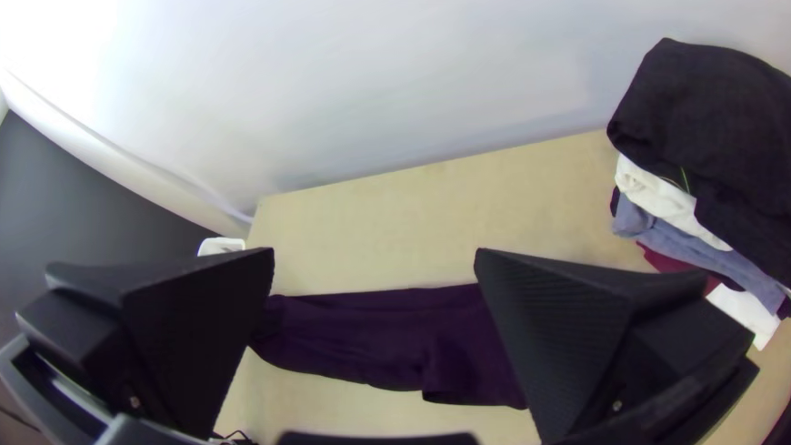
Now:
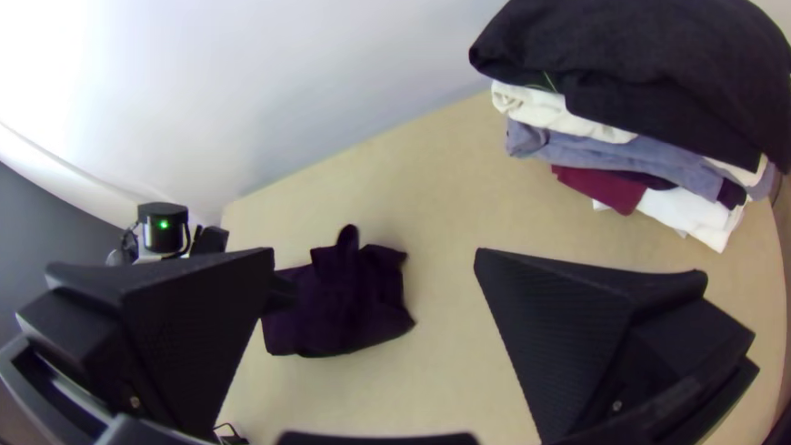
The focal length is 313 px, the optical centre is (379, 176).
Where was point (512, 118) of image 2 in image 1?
[629, 199]
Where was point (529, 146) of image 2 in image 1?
[636, 229]
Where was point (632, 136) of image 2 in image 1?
[732, 250]
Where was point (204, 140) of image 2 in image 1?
[247, 130]
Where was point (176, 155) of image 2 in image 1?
[214, 140]
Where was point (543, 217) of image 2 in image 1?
hidden
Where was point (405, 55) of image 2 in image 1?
[494, 78]
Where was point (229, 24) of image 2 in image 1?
[296, 11]
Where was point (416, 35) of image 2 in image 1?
[512, 58]
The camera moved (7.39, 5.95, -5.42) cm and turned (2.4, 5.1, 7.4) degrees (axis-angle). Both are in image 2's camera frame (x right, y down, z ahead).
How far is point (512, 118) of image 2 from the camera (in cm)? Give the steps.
In image 1: (629, 199)
Lens distortion: too large to triangulate
Depth by eye ≈ 28.8 cm
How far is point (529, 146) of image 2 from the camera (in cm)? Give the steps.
In image 1: (636, 229)
Lens distortion: too large to triangulate
Depth by eye ≈ 29.0 cm
